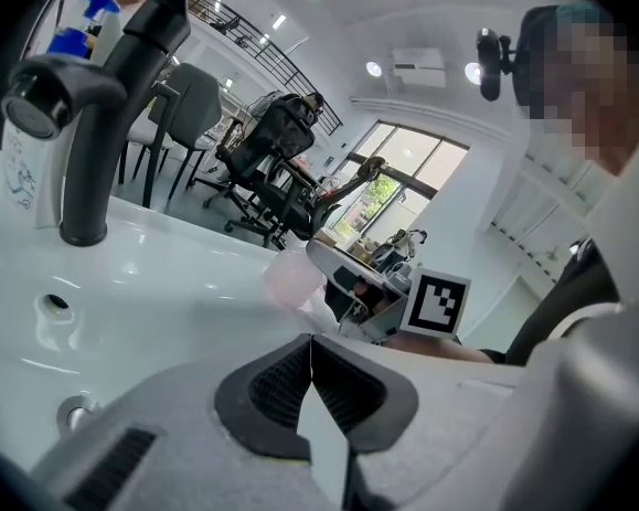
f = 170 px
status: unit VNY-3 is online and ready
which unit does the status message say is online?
the unit that's online is VNY-3.
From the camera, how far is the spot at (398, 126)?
Roughly 464.2 cm.
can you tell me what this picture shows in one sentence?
a gripper is held over a white sink with a black faucet, with office chairs, a person and a big window in the background.
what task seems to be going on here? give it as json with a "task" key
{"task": "using a gripper to handle something at a sink"}
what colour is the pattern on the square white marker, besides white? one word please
black
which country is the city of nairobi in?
kenya
